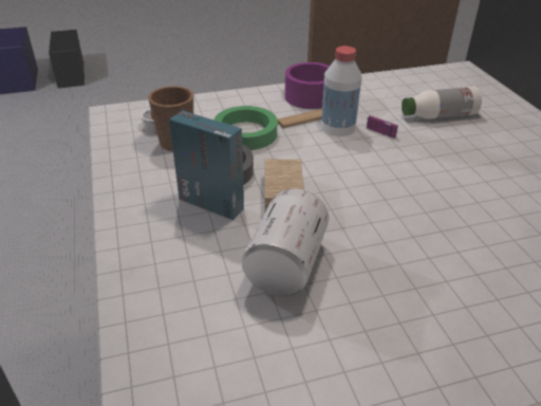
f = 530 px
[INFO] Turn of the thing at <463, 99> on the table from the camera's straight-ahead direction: 78°
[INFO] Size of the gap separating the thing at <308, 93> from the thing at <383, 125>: 9.4 cm
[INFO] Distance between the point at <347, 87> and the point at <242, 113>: 18.2 cm
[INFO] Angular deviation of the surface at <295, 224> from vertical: 73°
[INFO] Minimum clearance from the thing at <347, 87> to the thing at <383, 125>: 1.7 cm
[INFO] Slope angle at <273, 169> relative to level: 0°
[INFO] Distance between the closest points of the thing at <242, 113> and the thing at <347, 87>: 7.4 cm
